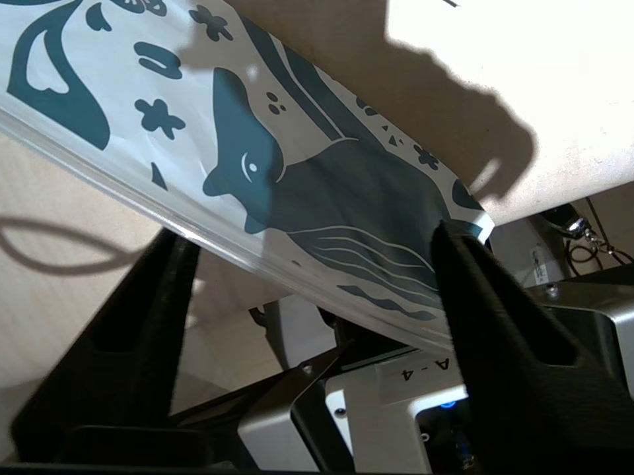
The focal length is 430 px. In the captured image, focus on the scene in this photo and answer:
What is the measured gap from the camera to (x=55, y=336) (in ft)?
0.710

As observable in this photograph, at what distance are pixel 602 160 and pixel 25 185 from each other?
0.247m

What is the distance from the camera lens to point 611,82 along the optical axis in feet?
0.566

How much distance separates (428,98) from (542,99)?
44mm

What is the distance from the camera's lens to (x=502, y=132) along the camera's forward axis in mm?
179

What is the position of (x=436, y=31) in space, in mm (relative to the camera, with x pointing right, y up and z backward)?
(44, 76, -162)

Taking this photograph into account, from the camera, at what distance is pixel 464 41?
16.4cm

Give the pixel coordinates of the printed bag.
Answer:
(269, 165)

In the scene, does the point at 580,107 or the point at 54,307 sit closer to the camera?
the point at 580,107

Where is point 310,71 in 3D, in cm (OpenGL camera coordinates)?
(-0.2, 6.1, -16.0)

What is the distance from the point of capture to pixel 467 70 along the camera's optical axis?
0.168 m

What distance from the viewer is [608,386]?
7.6 centimetres

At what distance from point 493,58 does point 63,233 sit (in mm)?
196

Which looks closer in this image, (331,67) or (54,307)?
(331,67)

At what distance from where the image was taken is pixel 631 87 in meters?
0.174

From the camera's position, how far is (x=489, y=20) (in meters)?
0.161

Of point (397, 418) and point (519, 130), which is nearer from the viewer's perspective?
point (519, 130)

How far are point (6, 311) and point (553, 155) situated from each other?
0.879 ft
